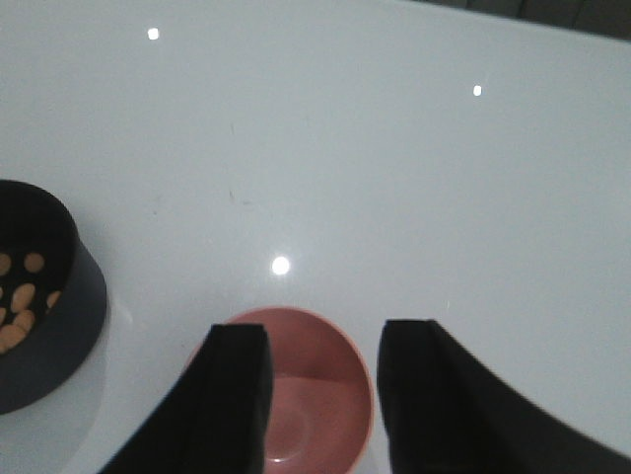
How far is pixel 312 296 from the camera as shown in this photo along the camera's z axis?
0.44 metres

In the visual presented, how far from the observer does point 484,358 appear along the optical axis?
40.8 centimetres

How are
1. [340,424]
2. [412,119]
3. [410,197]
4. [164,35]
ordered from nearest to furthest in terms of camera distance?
[340,424] → [410,197] → [412,119] → [164,35]

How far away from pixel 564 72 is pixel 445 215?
0.29m

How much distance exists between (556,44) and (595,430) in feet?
1.65

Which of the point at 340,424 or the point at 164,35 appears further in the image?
the point at 164,35

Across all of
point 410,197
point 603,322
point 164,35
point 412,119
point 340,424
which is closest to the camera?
point 340,424

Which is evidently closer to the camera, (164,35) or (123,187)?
(123,187)

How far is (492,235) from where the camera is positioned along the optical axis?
482mm

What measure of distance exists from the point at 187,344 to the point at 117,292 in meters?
0.09

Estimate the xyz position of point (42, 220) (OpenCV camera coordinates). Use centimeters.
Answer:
(-25.5, -0.5, 46.4)

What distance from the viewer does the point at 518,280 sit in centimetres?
45.2

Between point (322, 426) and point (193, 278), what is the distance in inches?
7.00

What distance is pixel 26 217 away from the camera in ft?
1.49

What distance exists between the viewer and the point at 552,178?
1.726ft

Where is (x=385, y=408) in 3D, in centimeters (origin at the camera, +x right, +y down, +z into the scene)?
(1.5, 3.7, 9.9)

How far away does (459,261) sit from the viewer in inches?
18.27

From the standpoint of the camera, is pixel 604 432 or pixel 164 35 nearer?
pixel 604 432

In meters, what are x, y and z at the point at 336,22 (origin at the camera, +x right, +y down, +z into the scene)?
(0.035, -0.289, 0.693)

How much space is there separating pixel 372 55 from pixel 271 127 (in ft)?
0.61

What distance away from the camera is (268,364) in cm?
11.0

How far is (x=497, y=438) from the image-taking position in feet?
0.23

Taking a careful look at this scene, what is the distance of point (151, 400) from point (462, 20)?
0.63 meters
